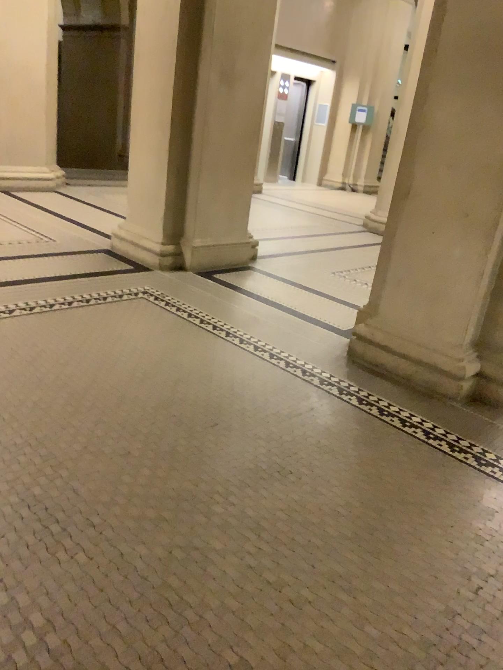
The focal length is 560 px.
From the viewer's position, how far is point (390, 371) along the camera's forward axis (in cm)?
319

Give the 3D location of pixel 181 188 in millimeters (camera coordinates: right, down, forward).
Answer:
(-573, -1145, 4590)

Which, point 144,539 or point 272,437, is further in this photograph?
point 272,437

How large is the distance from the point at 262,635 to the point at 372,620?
0.33m

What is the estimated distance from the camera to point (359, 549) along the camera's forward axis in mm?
1812

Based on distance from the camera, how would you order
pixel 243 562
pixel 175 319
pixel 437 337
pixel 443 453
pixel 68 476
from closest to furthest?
pixel 243 562 → pixel 68 476 → pixel 443 453 → pixel 437 337 → pixel 175 319

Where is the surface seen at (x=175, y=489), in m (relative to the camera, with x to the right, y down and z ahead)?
(-0.27, 0.57, 1.98)

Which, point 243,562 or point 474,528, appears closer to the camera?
point 243,562

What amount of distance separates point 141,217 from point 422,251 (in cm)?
264

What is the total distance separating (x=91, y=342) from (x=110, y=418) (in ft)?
2.65

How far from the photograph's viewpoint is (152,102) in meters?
4.48

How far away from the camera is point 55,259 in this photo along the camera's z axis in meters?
4.44

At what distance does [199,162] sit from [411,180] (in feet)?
6.75

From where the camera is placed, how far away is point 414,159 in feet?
9.91

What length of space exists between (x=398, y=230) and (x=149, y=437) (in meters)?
1.85

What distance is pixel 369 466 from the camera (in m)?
2.28

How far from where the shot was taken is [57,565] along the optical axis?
5.23ft

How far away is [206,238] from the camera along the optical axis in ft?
15.6

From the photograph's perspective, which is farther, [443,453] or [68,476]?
[443,453]

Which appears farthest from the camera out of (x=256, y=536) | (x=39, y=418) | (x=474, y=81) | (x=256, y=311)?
(x=256, y=311)

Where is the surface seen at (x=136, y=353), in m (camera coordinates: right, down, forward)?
(-0.61, 0.14, 2.99)

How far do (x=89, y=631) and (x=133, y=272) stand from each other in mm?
3291

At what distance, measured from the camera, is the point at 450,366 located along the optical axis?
3.01 metres
